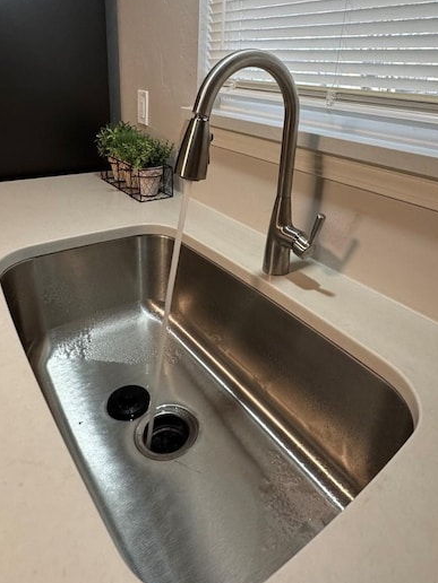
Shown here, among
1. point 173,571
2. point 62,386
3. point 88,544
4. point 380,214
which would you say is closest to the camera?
point 88,544

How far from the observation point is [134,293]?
1010 millimetres

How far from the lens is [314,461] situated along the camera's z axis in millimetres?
708

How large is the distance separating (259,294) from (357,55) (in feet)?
1.48

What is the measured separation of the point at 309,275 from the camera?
30.7 inches

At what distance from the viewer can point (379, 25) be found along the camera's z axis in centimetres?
61

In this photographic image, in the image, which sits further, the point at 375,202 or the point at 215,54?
the point at 215,54

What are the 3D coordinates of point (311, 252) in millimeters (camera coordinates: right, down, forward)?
(183, -81, 815)

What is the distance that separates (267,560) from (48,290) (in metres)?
0.62

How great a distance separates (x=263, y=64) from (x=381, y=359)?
1.47ft

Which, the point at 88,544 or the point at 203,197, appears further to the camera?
the point at 203,197

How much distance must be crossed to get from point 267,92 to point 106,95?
707mm

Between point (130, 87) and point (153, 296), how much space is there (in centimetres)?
71

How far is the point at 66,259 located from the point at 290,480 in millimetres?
588

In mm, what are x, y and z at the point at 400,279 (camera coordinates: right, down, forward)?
(299, -23, 686)

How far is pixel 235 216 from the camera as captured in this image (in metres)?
0.98

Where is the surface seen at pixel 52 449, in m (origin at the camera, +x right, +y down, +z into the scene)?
(-0.16, 0.15, 0.44)

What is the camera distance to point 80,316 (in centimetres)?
96

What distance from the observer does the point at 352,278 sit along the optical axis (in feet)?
2.50

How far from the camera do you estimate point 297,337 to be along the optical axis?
0.72 metres

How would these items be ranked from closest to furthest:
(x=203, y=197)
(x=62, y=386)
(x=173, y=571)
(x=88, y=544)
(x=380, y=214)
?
1. (x=88, y=544)
2. (x=173, y=571)
3. (x=380, y=214)
4. (x=62, y=386)
5. (x=203, y=197)

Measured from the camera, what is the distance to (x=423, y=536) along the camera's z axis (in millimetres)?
391

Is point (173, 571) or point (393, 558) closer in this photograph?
point (393, 558)
